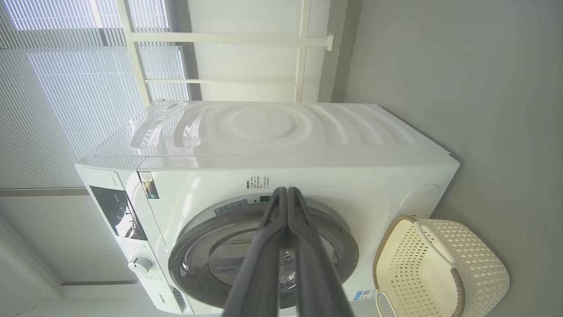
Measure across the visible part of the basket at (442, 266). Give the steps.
Physical size ~ 31.0 cm
Endpoints: (373, 266), (503, 266)
Size in the image = 503 - 373 = 130 px
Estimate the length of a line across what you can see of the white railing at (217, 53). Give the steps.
Physical size ~ 94.2 cm
Endpoints: (128, 53), (305, 53)
Size in the image = 305 - 128 = 177 px
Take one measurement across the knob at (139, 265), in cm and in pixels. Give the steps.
Physical size ~ 5.9 cm
Endpoints: (130, 260), (149, 270)
Size in the image = sqrt((149 - 130)**2 + (270 - 260)**2) = 21 px
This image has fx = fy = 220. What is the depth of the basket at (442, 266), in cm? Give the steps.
Depth = focal length * physical size / size in the image = 220 * 31.0 / 130 = 52.5 cm
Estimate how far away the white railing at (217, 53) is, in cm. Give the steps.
Depth = focal length * physical size / size in the image = 220 * 94.2 / 177 = 117.1 cm
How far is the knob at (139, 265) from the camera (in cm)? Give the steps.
Depth = focal length * physical size / size in the image = 220 * 5.9 / 21 = 61.8 cm
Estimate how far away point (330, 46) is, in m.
1.156
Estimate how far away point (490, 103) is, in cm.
43.5
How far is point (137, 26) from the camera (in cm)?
112.7
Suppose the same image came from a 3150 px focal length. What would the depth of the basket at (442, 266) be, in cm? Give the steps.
Depth = focal length * physical size / size in the image = 3150 * 31.0 / 130 = 751.2 cm
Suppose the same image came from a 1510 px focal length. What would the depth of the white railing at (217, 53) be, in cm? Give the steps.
Depth = focal length * physical size / size in the image = 1510 * 94.2 / 177 = 803.6 cm
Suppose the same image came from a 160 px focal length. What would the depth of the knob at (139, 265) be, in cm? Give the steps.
Depth = focal length * physical size / size in the image = 160 * 5.9 / 21 = 45.0 cm
